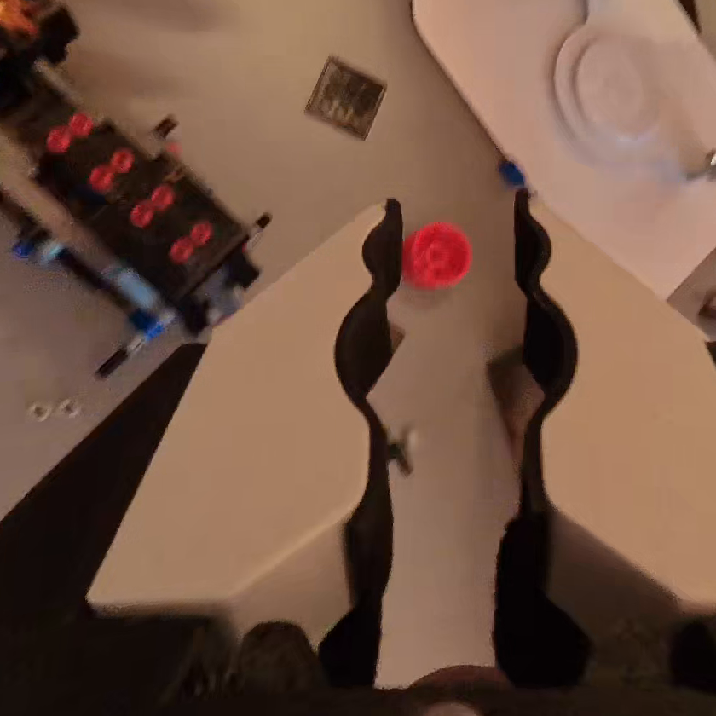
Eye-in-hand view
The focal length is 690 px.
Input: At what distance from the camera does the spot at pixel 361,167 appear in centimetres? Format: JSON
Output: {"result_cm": 33.3}
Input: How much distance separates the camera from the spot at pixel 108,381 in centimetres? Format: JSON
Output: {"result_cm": 30.4}
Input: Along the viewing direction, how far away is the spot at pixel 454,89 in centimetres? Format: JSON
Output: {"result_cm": 34.6}
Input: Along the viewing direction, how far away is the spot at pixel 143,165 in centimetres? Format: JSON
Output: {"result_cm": 22.3}
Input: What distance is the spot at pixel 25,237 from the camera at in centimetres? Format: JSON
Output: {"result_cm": 27.1}
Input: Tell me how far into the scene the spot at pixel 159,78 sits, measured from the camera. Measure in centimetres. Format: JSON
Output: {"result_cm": 30.8}
